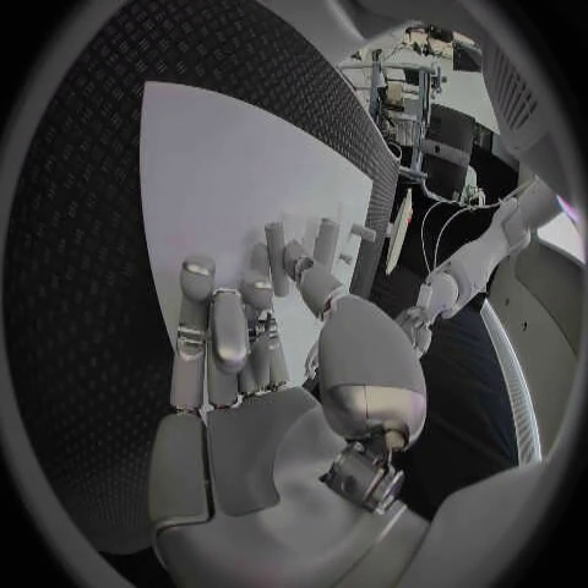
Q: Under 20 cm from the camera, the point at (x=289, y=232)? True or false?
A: True
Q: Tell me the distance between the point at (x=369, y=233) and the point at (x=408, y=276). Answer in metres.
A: 2.645 m
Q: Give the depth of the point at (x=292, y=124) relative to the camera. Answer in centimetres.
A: 11.6 cm
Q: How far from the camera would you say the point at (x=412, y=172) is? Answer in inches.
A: 30.6 in
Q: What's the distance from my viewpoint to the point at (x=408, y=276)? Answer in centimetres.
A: 221.2 cm
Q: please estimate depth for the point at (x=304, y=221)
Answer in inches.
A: 6.8 in
